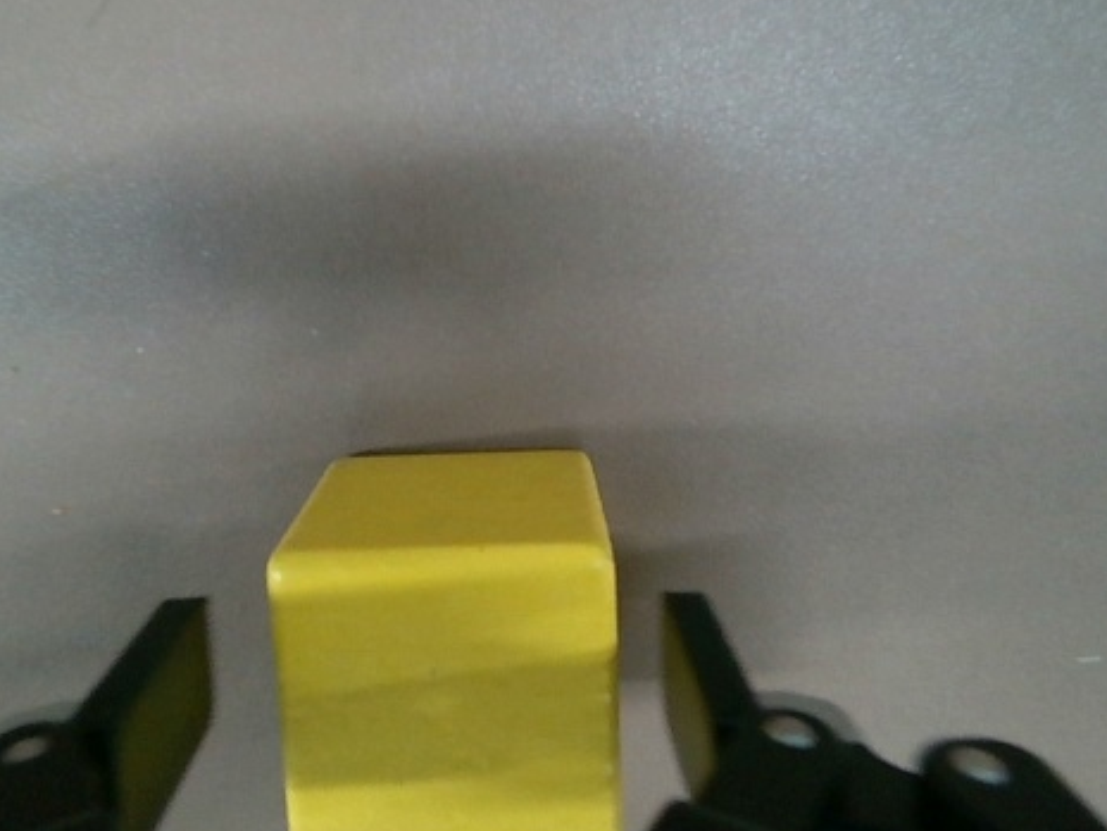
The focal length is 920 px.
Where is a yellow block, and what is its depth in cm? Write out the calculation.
Pixel: (439, 584)
Edges: (276, 659), (614, 652)
Size in pixels = √((614 - 276)² + (659 - 652)²) = 338 px
Real size ≈ 4.7 cm
Distance from the camera = focal length · real size / size in pixels = 920 · 4.7 / 338 = 12.8 cm
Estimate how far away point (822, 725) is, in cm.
10.9
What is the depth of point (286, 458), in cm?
18.0
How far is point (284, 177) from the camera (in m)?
0.172
